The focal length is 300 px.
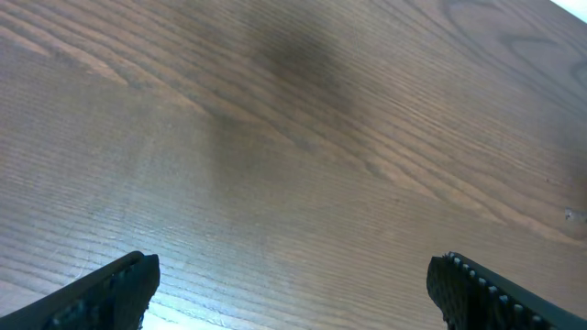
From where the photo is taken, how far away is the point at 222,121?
282 mm

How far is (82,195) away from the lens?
0.242 m

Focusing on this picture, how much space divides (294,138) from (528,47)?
375 mm

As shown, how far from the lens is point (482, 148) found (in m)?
0.371

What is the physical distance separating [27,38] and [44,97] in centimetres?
5.1

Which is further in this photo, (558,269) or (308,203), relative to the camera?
(558,269)

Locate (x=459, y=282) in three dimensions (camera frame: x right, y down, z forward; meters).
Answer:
(0.047, 0.034, 0.085)

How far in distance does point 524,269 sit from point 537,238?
0.150 feet

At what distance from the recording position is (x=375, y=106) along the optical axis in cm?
33.2

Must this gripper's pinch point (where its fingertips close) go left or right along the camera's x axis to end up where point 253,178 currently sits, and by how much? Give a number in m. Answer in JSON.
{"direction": "left", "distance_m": 0.039}

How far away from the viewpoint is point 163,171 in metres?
0.262

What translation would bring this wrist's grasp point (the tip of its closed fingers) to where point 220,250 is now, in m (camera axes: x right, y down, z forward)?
(-0.067, 0.043, 0.174)

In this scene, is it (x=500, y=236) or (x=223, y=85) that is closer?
(x=223, y=85)

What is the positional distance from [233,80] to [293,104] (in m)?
0.063

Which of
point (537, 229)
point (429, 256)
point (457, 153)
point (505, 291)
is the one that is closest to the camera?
point (505, 291)

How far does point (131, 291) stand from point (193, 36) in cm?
25.8

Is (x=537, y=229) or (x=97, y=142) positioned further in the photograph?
(x=537, y=229)

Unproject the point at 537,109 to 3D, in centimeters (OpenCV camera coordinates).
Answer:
(33.5, -7.7, 40.7)

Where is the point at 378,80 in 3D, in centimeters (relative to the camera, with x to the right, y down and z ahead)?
(9.3, -9.7, 33.6)

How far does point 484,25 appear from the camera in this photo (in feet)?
1.294

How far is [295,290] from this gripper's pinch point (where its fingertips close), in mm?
208

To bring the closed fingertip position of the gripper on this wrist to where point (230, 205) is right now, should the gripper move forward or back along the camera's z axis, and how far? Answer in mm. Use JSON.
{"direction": "forward", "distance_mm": 180}

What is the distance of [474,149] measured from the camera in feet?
1.203

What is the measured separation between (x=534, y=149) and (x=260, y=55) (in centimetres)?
37.9

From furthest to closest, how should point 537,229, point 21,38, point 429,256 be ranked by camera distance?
point 537,229, point 429,256, point 21,38

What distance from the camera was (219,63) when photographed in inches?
11.29

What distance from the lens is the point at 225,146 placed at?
0.280 meters
